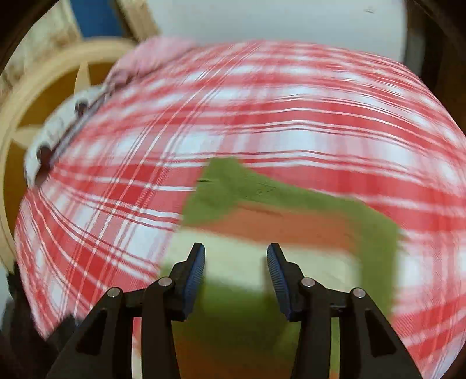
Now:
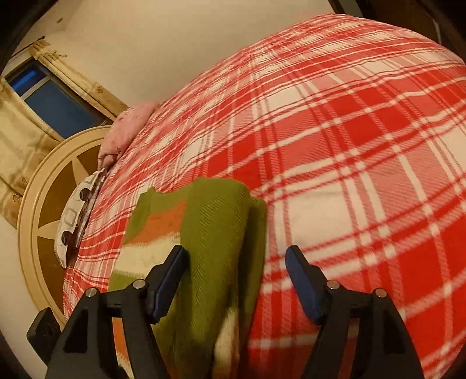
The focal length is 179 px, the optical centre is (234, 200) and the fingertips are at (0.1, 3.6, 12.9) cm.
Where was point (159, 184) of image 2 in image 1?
[233, 149]
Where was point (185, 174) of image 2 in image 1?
[299, 168]
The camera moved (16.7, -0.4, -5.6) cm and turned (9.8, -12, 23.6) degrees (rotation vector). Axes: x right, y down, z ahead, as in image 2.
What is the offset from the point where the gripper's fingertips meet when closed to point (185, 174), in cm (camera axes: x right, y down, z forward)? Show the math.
Match in image 1: (299, 168)
Lens distortion: small
Corrected for the turn = (299, 168) rotated by (-9.8, 12, -23.6) degrees = (328, 164)
Shift in x = 328 - 185 = 143 px
Pixels from centre = 328 - 234 = 94 px
Depth = (focal length × move right - pixels from centre × move ahead) / shift = (179 × 16.7 - 94 × (-5.6)) / 143 = (2989.3 - (-526.4)) / 143 = 3515.7 / 143 = 24.6 cm
Right of the camera ≈ -6.9 cm
Down from the camera ≈ -3.6 cm
From the fingertips = (right, down, depth) - fingertips = (-6.9, -3.6, 24.6) - (0.1, 3.6, 12.9) = (-7.0, -7.2, 11.7) cm
Would closing now pinch that exact spot? no
